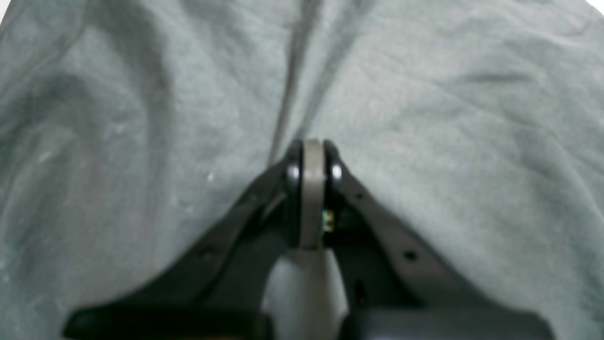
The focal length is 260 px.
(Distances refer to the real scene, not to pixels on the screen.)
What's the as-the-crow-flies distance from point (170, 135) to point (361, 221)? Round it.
Roughly 12 cm.
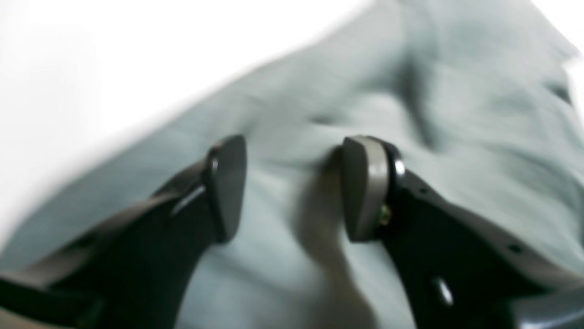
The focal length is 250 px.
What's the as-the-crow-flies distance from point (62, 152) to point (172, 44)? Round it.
Roughly 7 cm.
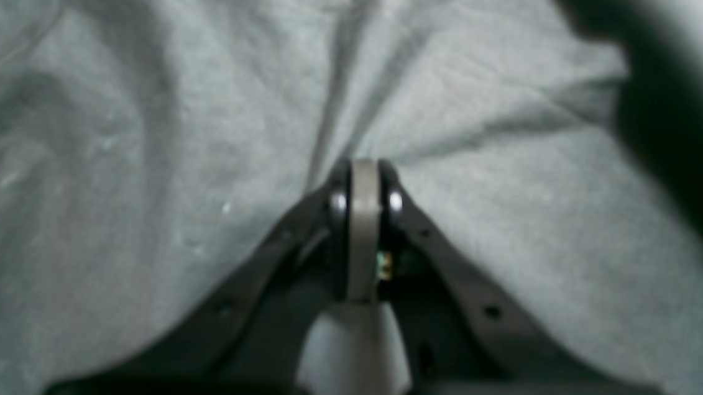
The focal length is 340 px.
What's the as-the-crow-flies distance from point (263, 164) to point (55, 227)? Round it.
Roughly 9 cm.
